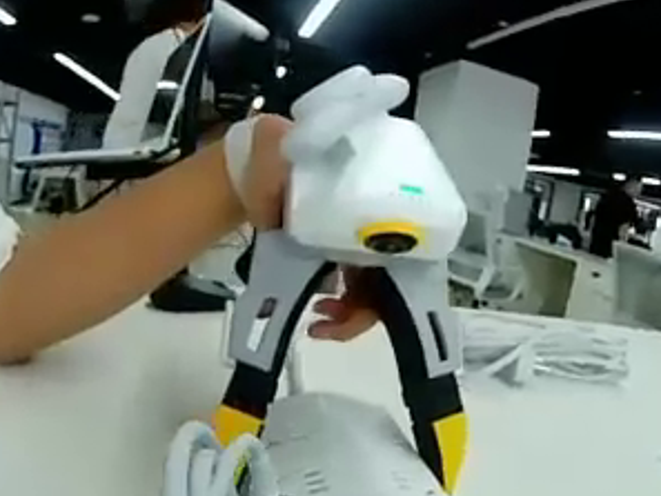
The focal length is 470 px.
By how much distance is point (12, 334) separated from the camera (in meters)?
0.290

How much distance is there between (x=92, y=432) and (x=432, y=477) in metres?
0.200

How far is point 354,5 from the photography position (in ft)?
13.621

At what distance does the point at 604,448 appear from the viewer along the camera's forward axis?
0.990 ft

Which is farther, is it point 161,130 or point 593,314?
point 593,314

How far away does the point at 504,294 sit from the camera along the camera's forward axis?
118.76 inches

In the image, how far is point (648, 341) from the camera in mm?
720

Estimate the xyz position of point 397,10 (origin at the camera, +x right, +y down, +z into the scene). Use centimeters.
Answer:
(60.8, -231.7, 407.5)

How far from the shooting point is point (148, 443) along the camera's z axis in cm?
24.2

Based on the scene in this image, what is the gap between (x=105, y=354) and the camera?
361 millimetres

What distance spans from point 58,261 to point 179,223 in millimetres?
96

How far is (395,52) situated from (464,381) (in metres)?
5.310

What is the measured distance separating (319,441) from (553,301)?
123.87 inches

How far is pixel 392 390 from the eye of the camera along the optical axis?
0.369 m

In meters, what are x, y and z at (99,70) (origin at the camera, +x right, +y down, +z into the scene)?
(-2.668, -2.215, 4.796)

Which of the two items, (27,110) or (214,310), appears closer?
(214,310)

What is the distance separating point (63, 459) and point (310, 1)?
15.069 ft

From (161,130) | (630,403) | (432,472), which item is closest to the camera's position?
(432,472)

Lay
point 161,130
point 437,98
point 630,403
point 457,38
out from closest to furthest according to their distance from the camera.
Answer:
1. point 630,403
2. point 161,130
3. point 457,38
4. point 437,98

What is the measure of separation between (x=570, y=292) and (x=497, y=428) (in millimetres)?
2785

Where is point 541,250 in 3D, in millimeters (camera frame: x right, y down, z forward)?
(1405, -29, 2929)

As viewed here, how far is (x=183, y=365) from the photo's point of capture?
0.361 metres

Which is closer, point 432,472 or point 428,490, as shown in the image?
point 428,490
